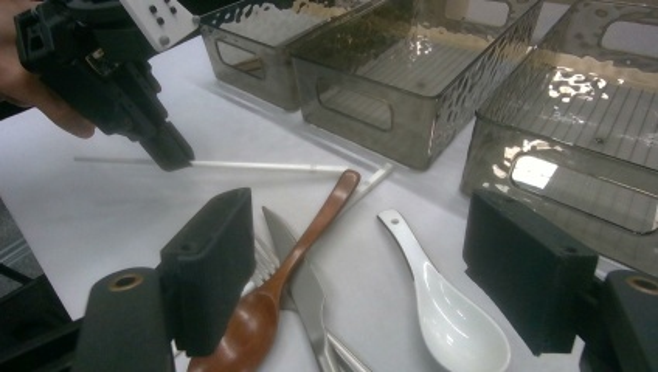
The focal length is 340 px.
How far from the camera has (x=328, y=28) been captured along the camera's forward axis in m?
0.353

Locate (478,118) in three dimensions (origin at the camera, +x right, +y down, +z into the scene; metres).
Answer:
(0.101, -0.046, 0.227)

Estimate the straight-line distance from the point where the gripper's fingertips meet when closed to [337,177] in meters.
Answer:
0.197

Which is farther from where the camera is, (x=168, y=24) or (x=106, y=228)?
(x=106, y=228)

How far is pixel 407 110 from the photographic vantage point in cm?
26.4

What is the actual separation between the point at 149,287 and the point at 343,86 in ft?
0.849

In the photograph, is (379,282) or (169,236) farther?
(169,236)

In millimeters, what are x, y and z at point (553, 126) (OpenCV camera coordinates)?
(220, -59, 329)

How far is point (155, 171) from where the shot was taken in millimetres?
337

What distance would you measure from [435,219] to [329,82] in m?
0.150

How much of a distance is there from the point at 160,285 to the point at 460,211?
245mm

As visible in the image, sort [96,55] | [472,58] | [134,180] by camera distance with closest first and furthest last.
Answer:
[96,55] → [134,180] → [472,58]

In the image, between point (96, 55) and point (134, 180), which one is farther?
point (134, 180)

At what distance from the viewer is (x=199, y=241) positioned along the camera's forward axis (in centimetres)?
7.0

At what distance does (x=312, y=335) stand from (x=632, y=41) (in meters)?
0.432

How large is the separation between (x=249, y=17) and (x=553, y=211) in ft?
1.397

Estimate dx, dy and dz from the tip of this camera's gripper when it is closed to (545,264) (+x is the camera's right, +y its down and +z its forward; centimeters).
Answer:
(3.6, 1.0, -4.3)

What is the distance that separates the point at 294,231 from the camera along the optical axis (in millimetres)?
269

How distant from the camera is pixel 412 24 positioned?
1.550 ft

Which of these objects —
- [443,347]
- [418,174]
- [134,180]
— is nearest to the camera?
[443,347]

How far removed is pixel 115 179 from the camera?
13.19 inches

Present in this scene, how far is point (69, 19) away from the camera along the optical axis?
19.7cm

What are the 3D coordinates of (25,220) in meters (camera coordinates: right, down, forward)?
(-0.276, 0.032, 0.305)

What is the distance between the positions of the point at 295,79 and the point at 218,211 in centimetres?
27.8

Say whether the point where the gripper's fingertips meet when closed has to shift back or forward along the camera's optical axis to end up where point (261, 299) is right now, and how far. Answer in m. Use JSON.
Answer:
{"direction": "forward", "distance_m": 0.100}

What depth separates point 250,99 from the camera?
1.356 feet

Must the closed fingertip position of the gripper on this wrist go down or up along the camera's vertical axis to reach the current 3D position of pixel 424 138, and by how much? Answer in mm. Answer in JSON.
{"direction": "up", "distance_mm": 45}
